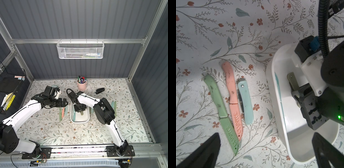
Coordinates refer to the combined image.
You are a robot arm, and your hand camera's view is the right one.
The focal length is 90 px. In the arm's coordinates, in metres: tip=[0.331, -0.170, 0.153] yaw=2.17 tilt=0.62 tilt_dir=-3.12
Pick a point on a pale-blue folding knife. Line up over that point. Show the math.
Pale-blue folding knife: at (244, 102)
Where the gripper would land: (245, 110)
Error right in the picture ≈ 0.000 m
Error up in the picture ≈ 0.017 m
Picture right, in the arm's axes = (cos(yaw), sin(yaw)) = (cos(2.17), sin(2.17)) = (-0.564, 0.826)
Picture up, in the arm's axes = (-sin(yaw), cos(yaw)) = (-0.826, -0.564)
Move = error right * picture right + error up * picture up = 0.000 * (-0.564, 0.826) + 0.017 * (-0.826, -0.564) = (-0.014, -0.010) m
New position = tip + move = (0.331, -0.170) + (-0.014, -0.010) = (0.317, -0.180) m
Length of the move = sqrt((-0.014)^2 + (-0.010)^2) = 0.017 m
Lined up to begin with (within 0.02 m)? 0.017 < 0.02, so yes
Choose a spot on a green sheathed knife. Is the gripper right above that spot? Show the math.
Green sheathed knife: at (220, 104)
Where the gripper would land: (245, 110)
Error right in the picture ≈ -0.051 m
Error up in the picture ≈ 0.016 m
Picture right, in the arm's axes = (cos(yaw), sin(yaw)) = (cos(2.17), sin(2.17)) = (-0.564, 0.826)
Picture up, in the arm's axes = (-sin(yaw), cos(yaw)) = (-0.826, -0.564)
Move = error right * picture right + error up * picture up = -0.051 * (-0.564, 0.826) + 0.016 * (-0.826, -0.564) = (0.016, -0.051) m
New position = tip + move = (0.331, -0.170) + (0.016, -0.051) = (0.347, -0.221) m
Length of the move = sqrt(0.016^2 + (-0.051)^2) = 0.053 m
Lined up (within 0.02 m)? 0.053 >= 0.02, so no
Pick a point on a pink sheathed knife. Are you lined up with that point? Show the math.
Pink sheathed knife: at (231, 93)
Where the gripper would land: (245, 110)
Error right in the picture ≈ -0.028 m
Error up in the picture ≈ 0.036 m
Picture right, in the arm's axes = (cos(yaw), sin(yaw)) = (cos(2.17), sin(2.17)) = (-0.564, 0.826)
Picture up, in the arm's axes = (-sin(yaw), cos(yaw)) = (-0.826, -0.564)
Move = error right * picture right + error up * picture up = -0.028 * (-0.564, 0.826) + 0.036 * (-0.826, -0.564) = (-0.014, -0.043) m
New position = tip + move = (0.331, -0.170) + (-0.014, -0.043) = (0.317, -0.213) m
Length of the move = sqrt((-0.014)^2 + (-0.043)^2) = 0.045 m
Lined up (within 0.02 m)? 0.045 >= 0.02, so no
